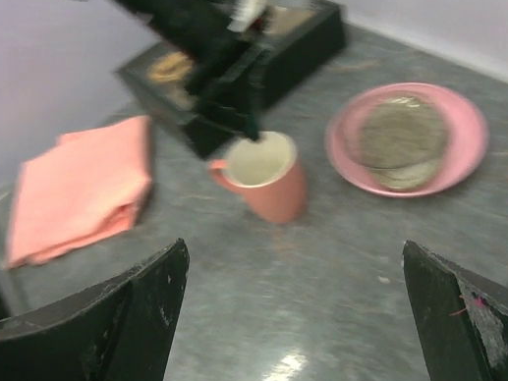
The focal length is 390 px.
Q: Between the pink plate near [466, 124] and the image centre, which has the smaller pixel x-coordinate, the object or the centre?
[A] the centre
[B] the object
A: A
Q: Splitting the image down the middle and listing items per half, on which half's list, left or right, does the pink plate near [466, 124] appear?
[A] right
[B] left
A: A
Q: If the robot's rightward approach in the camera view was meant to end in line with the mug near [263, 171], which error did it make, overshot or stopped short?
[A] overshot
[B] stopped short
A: A
